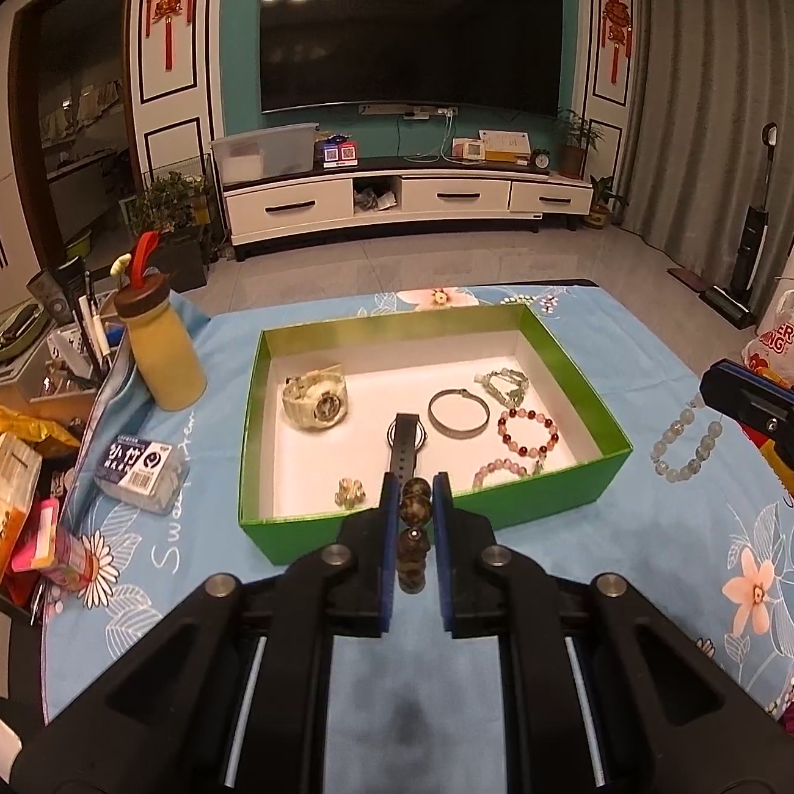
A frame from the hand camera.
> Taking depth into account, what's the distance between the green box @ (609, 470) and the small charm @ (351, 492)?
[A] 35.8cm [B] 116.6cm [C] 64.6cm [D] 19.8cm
[D] 19.8cm
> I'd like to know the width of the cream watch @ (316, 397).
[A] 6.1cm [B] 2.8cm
[A] 6.1cm
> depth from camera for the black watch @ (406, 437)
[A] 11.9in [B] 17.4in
[A] 11.9in
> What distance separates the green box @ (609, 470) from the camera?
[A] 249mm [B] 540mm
[A] 249mm
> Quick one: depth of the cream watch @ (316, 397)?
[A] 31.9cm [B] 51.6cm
[A] 31.9cm
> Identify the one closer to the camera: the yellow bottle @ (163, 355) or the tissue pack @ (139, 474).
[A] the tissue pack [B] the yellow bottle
[A] the tissue pack
